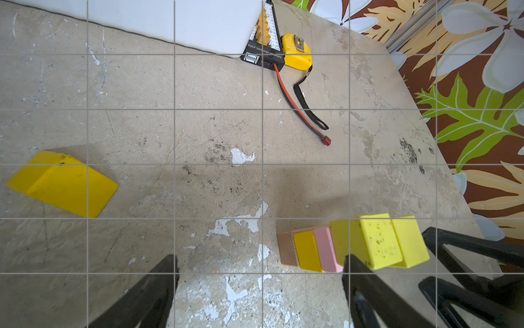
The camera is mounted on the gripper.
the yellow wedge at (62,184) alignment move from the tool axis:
13.2 centimeters left and 2.0 centimeters up
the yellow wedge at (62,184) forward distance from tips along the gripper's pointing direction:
4.4 centimeters
